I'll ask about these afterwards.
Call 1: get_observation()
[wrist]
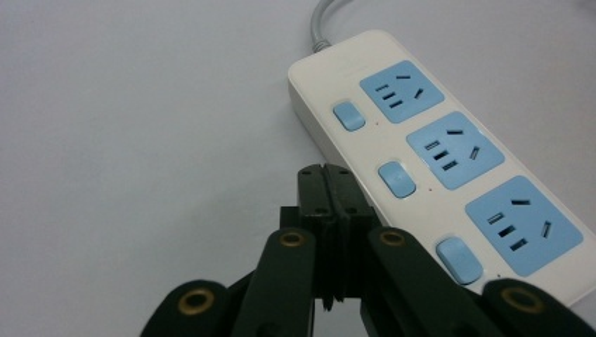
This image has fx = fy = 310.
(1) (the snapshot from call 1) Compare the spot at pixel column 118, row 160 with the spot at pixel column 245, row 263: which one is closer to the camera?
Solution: The spot at pixel column 245, row 263
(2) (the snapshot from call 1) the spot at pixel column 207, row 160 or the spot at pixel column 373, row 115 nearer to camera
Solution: The spot at pixel column 373, row 115
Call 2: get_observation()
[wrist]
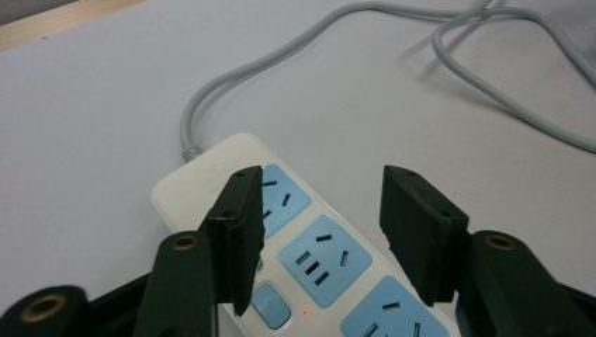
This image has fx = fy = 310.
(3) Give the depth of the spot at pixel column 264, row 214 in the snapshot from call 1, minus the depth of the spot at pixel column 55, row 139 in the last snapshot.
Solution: -2.1 inches
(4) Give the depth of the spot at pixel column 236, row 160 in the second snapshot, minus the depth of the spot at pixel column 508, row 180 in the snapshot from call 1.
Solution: 1.6 inches
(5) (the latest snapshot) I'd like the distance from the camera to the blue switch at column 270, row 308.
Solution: Roughly 5.3 inches
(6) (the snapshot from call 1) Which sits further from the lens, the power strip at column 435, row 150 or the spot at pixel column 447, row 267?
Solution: The power strip at column 435, row 150
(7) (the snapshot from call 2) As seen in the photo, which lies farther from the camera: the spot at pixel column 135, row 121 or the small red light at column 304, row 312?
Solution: The spot at pixel column 135, row 121
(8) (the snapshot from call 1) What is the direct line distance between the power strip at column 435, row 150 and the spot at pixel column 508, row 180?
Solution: Roughly 1.3 inches
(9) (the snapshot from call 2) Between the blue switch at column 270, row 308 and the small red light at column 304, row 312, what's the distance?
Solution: Roughly 0.6 inches
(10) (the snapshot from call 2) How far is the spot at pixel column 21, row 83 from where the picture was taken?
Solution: Roughly 10.1 inches
